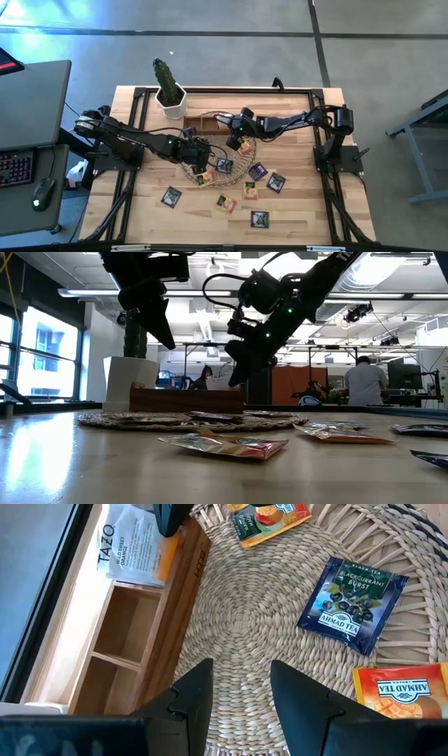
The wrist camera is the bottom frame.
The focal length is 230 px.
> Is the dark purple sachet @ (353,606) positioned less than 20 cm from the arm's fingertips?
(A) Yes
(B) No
A
